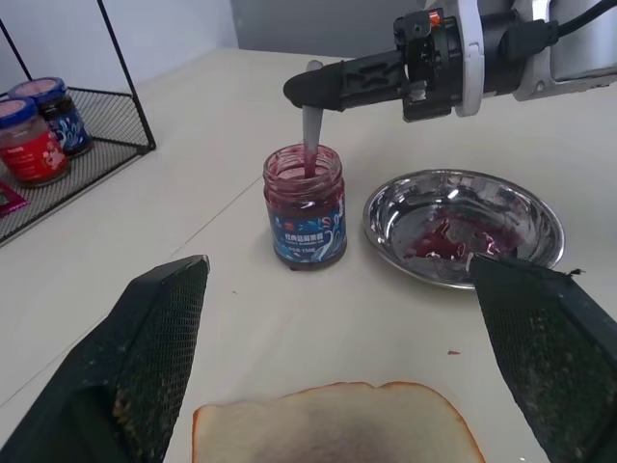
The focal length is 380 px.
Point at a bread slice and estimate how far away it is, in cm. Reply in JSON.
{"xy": [341, 422], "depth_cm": 18.9}
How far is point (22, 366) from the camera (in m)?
0.241
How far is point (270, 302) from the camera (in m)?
0.263
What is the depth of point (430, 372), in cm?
21.2
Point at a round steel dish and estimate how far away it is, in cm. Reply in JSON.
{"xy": [466, 211], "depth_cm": 30.9}
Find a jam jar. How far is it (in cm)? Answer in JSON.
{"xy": [305, 206], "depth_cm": 24.2}
